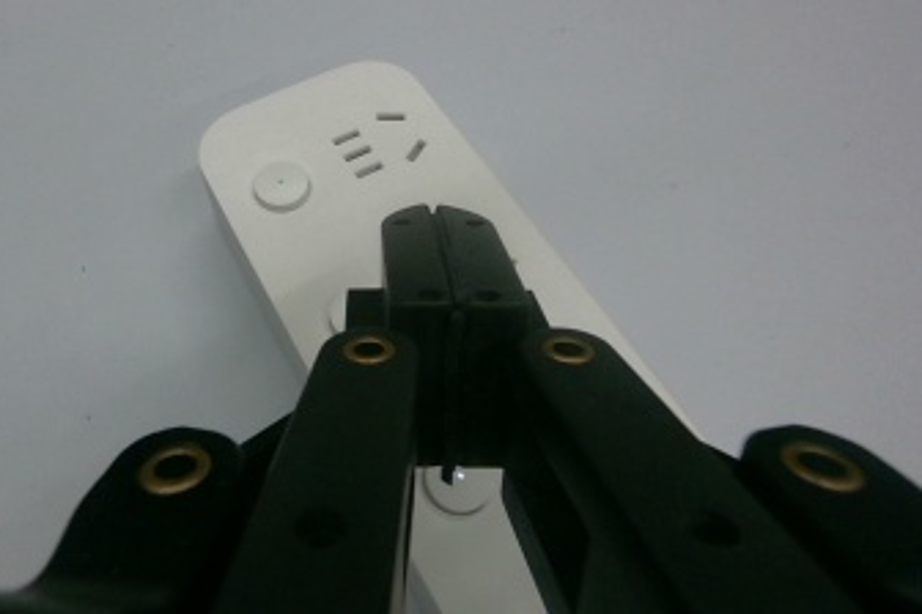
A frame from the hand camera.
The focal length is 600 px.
the round button at pixel (281, 185) width, estimated: 14 millimeters
sensor-to-round button at pixel (281, 185) distance: 153 millimeters
the round button at pixel (281, 185)–the power strip at pixel (344, 152) distance: 20 millimeters
camera depth of the power strip: 160 millimeters
